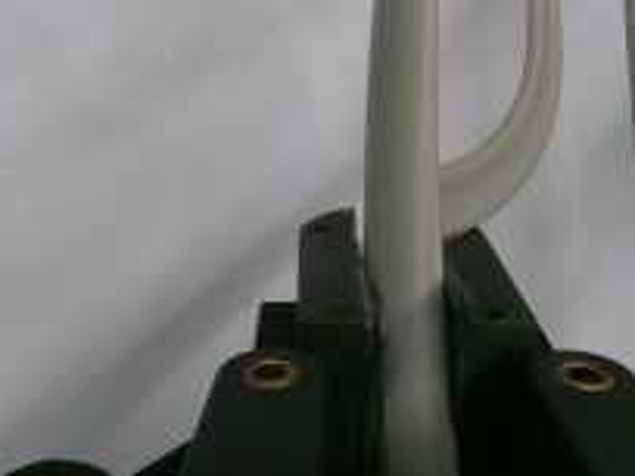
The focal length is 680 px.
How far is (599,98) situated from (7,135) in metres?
0.21

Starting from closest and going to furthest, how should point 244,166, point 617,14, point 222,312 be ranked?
1. point 222,312
2. point 244,166
3. point 617,14

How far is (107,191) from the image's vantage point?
0.19 metres

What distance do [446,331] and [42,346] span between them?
0.12 metres

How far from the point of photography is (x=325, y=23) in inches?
9.71

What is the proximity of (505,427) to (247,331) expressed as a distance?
0.11 m

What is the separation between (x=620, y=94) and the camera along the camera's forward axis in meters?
0.26

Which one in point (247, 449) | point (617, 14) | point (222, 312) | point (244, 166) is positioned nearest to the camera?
point (247, 449)

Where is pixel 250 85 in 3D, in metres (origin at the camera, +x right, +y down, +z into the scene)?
(-0.022, -0.051, 0.224)

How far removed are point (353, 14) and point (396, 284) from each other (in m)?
0.19

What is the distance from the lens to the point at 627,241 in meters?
0.22

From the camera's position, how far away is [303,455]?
0.06 metres

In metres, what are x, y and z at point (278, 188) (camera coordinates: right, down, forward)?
(-0.012, -0.015, 0.206)

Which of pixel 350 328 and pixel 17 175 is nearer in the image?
pixel 350 328

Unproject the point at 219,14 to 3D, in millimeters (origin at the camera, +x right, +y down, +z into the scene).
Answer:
(-35, -80, 239)

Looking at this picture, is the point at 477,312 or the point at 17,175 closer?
the point at 477,312

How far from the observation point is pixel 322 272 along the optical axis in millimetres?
90

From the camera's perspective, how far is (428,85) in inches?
3.70

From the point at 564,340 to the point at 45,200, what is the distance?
15.4 cm

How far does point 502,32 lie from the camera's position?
0.26 meters

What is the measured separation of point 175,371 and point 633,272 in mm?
146

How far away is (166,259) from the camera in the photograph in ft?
0.61

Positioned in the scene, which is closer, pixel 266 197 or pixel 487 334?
pixel 487 334
